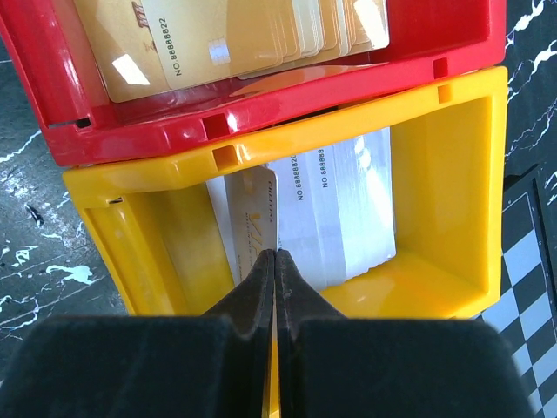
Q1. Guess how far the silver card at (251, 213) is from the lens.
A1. roughly 15.6 cm

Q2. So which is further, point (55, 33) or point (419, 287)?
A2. point (419, 287)

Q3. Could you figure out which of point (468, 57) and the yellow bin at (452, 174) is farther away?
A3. the yellow bin at (452, 174)

